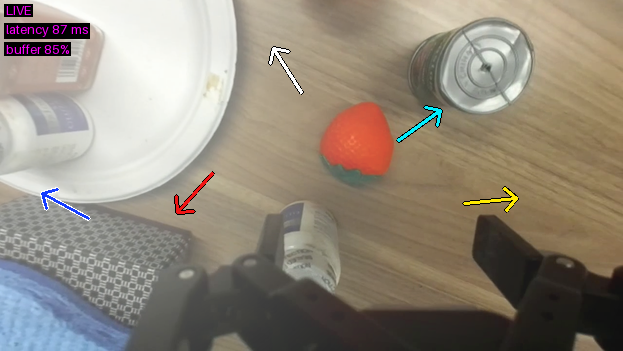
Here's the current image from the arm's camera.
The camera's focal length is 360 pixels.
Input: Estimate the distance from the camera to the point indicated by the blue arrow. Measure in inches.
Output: 9.5 in
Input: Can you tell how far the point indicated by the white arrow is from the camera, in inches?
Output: 9.1 in
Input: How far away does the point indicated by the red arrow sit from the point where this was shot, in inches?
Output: 10.5 in
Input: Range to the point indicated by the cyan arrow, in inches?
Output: 9.5 in
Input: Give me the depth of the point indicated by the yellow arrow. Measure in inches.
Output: 10.1 in
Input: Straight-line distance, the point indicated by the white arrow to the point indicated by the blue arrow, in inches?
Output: 7.3 in
